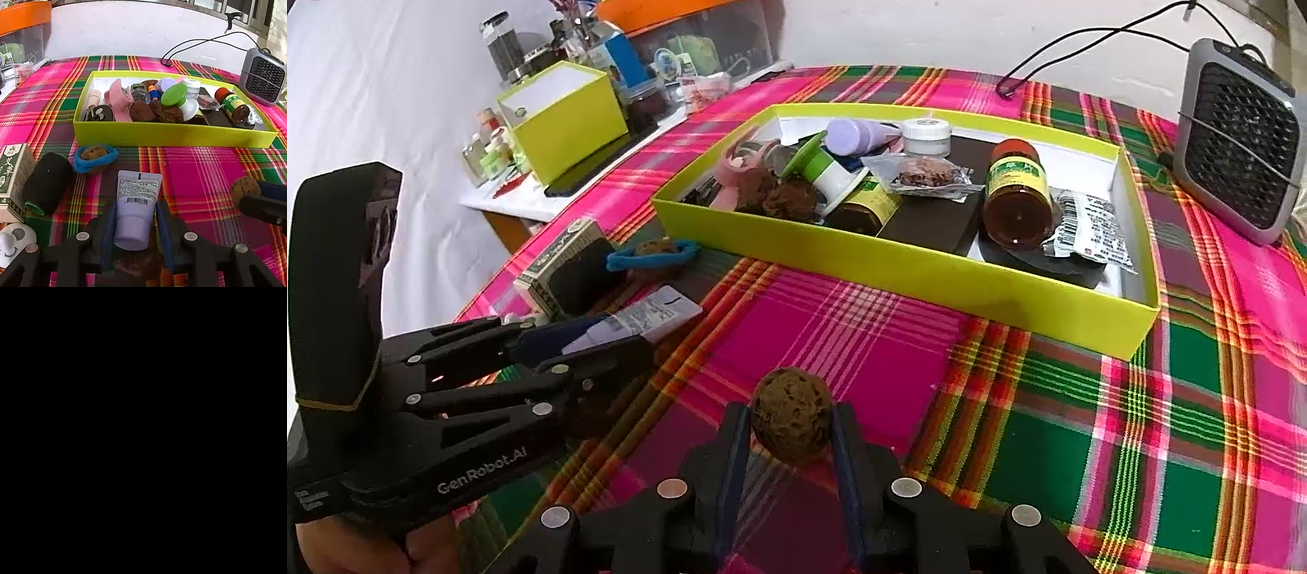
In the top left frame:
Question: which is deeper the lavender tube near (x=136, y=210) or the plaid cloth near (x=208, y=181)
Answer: the plaid cloth

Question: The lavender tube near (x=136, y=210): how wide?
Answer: about 2.5 cm

